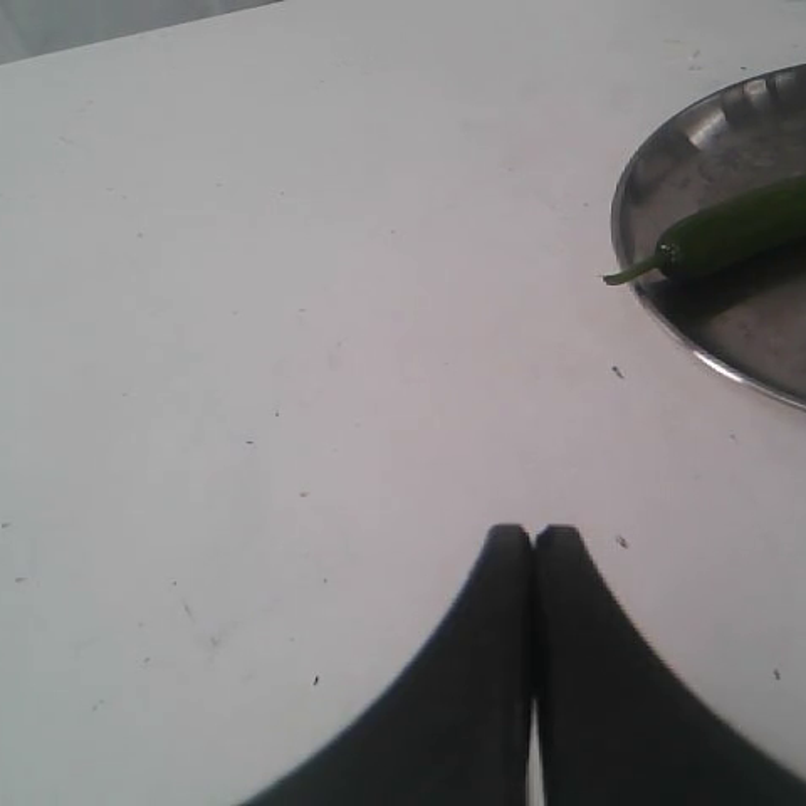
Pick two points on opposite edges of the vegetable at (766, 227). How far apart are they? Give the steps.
Physical span ≈ 2.6 cm
Edges: (758, 189), (772, 249)
Apparent span = √((772 - 758)² + (249 - 189)²) = 62 px
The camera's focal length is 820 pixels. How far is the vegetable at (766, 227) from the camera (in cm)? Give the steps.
Depth = focal length · physical span / apparent span = 820 · 2.6 / 62 = 34.4 cm
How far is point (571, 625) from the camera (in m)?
0.089
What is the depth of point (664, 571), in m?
0.256
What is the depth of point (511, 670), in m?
0.080
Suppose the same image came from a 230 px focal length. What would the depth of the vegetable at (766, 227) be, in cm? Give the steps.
Depth = focal length · physical span / apparent span = 230 · 2.6 / 62 = 9.6 cm
